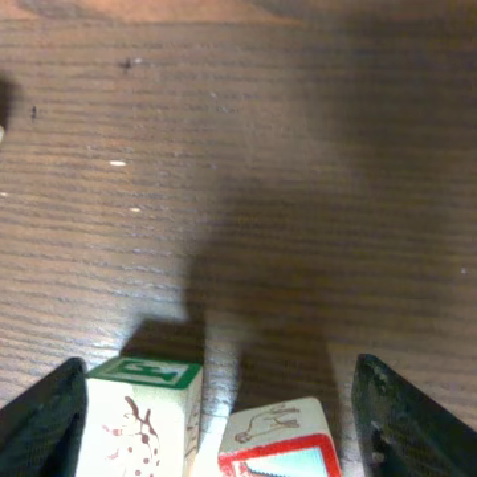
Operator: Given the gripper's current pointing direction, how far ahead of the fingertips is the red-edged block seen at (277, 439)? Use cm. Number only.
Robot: 0.8
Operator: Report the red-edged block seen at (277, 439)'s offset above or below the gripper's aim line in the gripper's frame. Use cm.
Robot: down by 2.3
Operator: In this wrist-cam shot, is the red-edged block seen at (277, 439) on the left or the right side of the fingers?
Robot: right
